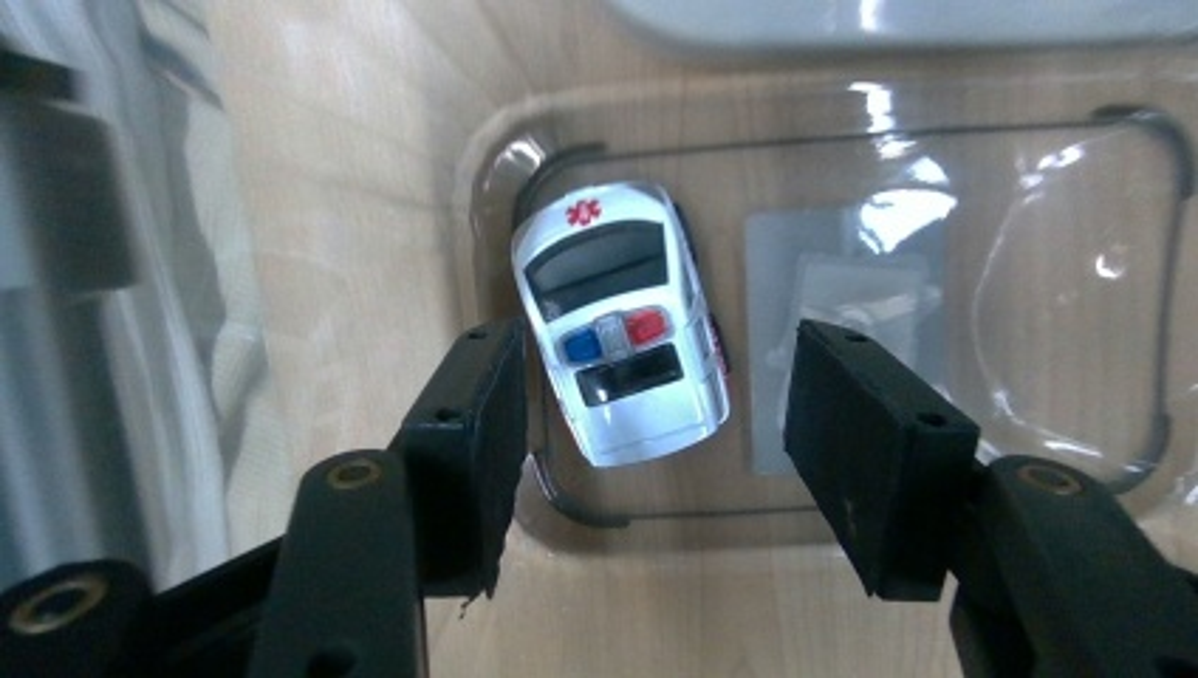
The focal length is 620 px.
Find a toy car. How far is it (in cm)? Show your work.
Position in the image: (623, 323)
Edge pixels: (580, 189), (661, 454)
Size in the image = sqrt((661 - 580)^2 + (454 - 189)^2) = 277 px
Real size: about 6.3 cm
Depth = focal length * real size / size in the image = 620 * 6.3 / 277 = 14.1 cm
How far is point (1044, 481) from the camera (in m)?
0.067
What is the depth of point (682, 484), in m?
0.171
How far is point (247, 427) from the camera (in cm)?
17.3
